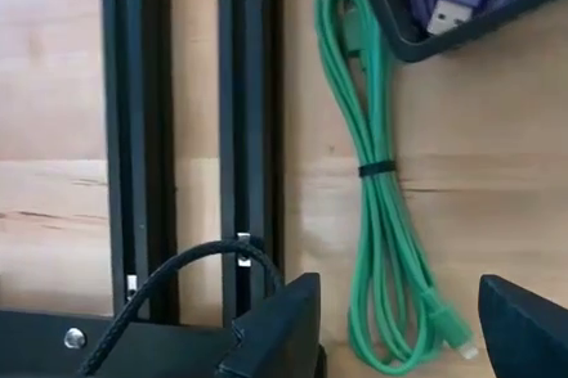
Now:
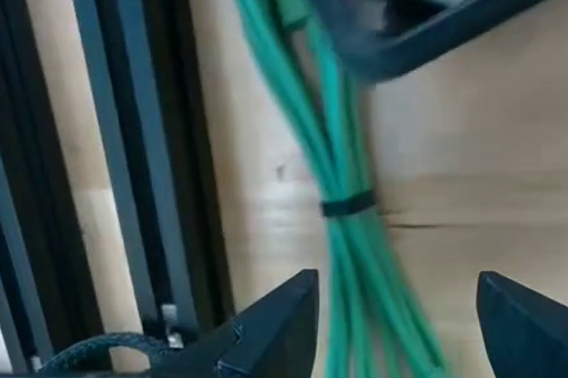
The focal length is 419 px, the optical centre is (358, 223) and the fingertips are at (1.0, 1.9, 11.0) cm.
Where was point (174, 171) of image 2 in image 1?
[261, 141]
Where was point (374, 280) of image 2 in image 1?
[393, 224]
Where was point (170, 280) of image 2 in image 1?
[249, 218]
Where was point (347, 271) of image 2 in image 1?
[373, 218]
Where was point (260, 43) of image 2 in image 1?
[330, 58]
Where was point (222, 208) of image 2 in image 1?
[286, 175]
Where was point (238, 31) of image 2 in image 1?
[315, 49]
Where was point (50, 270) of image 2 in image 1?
[161, 213]
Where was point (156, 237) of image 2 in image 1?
[242, 187]
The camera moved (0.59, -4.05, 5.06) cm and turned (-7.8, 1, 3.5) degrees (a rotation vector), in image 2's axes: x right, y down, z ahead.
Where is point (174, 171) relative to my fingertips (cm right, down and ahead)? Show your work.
In image 1: (261, 141)
Lens distortion: small
With the camera's turn undone = (261, 141) rotated by (7.8, -1, -3.5) degrees = (243, 86)
Disparity in y = 86 - 171 = -85 px
Pixels from centre = 86 - 223 = -137 px
Depth = (focal length × move down - pixels from centre × move ahead) / disparity = (419 × (-4.05) - (-137) × 5.06) / (-85) = (-1696.95 - (-693.22)) / (-85) = -1003.73 / (-85) = 11.8 cm
Right of the camera = (x - centre x) × depth / focal length = (174 - 358) × 11.8 / 419 = -5.2 cm
Down from the camera = (y - centre y) × depth / focal length = (171 - 223) × 11.8 / 419 = -1.5 cm
Offset = (right, down, depth) - fingertips = (-5.2, -1.5, 11.8) - (1.0, 1.9, 11.0) = (-6.2, -3.4, 0.8) cm
Is that point where the fingertips would close? no
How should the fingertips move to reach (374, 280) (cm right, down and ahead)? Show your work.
In image 1: (393, 224)
Lens distortion: small
With the camera's turn undone = (393, 224) rotated by (7.8, -1, -3.5) degrees = (384, 165)
Disparity in y = 165 - 280 = -115 px
Pixels from centre = 165 - 223 = -58 px
Depth = (focal length × move down - pixels from centre × move ahead) / disparity = (419 × (-4.05) - (-58) × 5.06) / (-115) = (-1696.95 - (-293.48)) / (-115) = -1403.47 / (-115) = 12.2 cm
Right of the camera = (x - centre x) × depth / focal length = (374 - 358) × 12.2 / 419 = 0.5 cm
Down from the camera = (y - centre y) × depth / focal length = (280 - 223) × 12.2 / 419 = 1.7 cm
Offset = (right, down, depth) - fingertips = (0.5, 1.7, 12.2) - (1.0, 1.9, 11.0) = (-0.5, -0.2, 1.2) cm
Is that point where the fingertips would close? maybe
